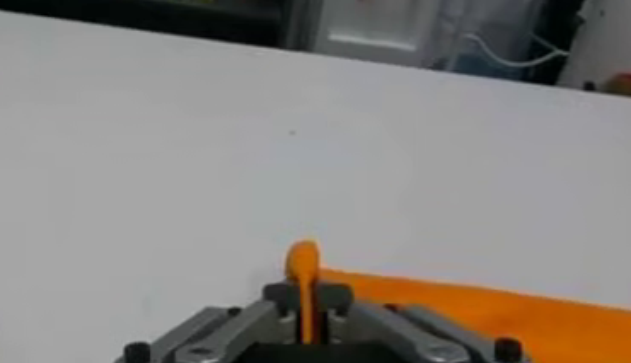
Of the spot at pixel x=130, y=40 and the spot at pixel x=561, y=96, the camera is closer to the spot at pixel x=130, y=40.
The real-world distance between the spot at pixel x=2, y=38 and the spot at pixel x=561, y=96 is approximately 16.4 in.
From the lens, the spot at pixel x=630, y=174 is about 14.6 in away.
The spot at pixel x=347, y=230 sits 10.5 in from the camera.
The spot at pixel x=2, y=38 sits 13.9 in from the camera.
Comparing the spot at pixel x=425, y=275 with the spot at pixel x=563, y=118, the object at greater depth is the spot at pixel x=563, y=118.
